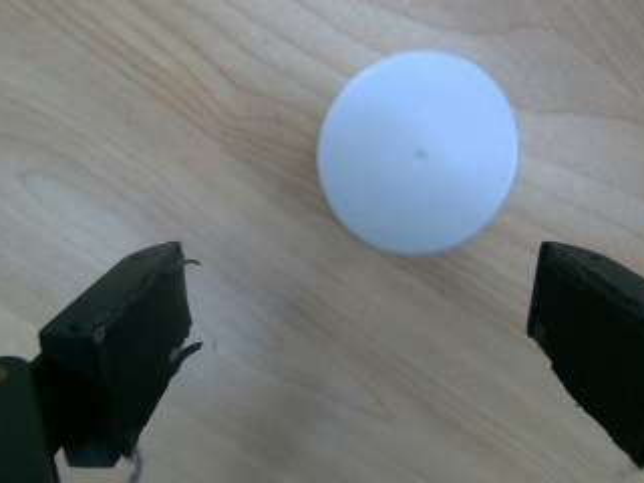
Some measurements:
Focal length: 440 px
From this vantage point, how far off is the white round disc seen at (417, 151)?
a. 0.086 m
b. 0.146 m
a
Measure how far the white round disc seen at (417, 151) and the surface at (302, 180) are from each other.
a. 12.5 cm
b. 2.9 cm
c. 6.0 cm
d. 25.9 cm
c
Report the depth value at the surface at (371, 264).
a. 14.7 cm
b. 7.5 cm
a
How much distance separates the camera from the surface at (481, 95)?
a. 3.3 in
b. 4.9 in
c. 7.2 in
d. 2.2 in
a
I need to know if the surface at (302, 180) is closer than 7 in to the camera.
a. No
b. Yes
b
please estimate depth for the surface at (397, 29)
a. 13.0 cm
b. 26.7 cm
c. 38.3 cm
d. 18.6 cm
a
